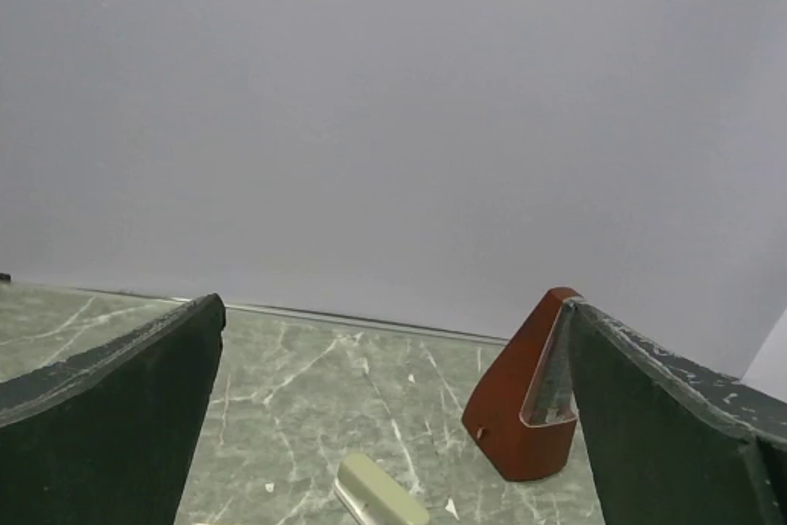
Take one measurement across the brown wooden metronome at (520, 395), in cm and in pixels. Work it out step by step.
Actual size ≈ 16.3 cm
Opposite edges: (519, 480), (521, 327)
Apparent size = √((521 - 519)² + (480 - 327)²) = 153 px
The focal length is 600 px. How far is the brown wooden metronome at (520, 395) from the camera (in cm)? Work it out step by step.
Depth = focal length × actual size / apparent size = 600 × 16.3 / 153 = 63.9 cm
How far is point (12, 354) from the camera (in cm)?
59.0
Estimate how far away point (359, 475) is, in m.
0.534
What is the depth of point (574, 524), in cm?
61.3
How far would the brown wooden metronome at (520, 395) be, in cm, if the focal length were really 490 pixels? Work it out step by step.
Depth = focal length × actual size / apparent size = 490 × 16.3 / 153 = 52.2 cm
